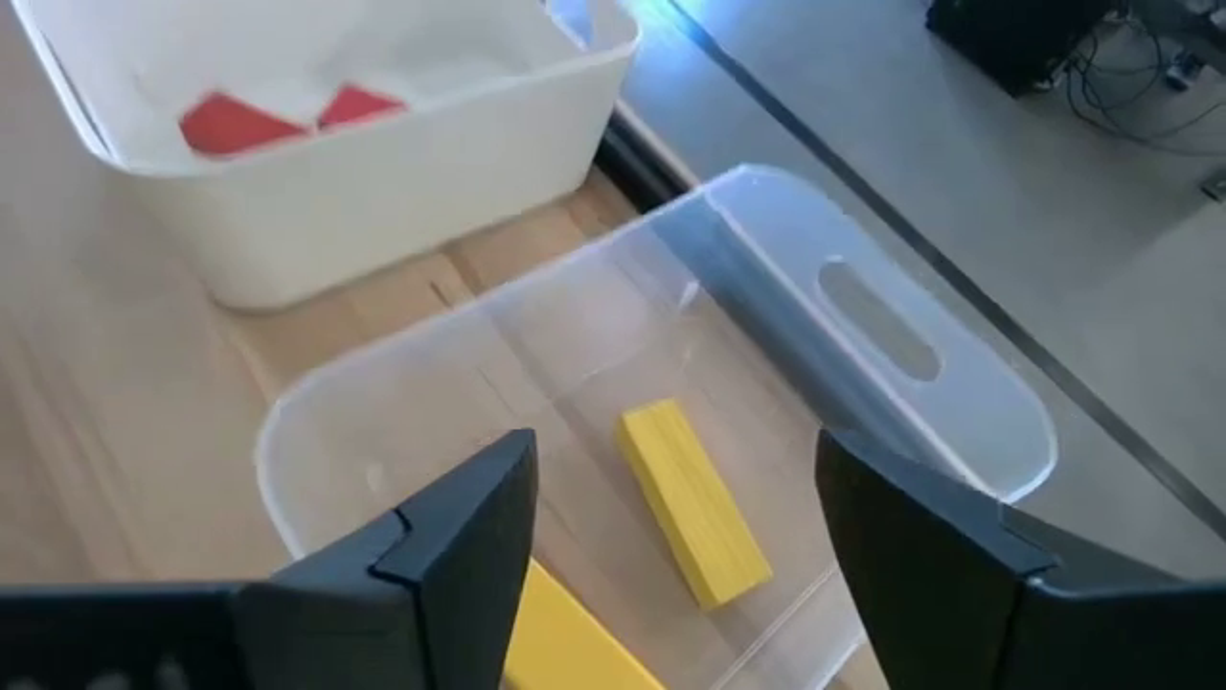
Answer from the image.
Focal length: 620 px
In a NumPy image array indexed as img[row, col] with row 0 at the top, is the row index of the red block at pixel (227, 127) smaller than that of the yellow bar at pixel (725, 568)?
yes
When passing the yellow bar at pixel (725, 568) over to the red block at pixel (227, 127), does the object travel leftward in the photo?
yes
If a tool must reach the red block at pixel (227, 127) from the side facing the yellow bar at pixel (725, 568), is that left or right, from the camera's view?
right
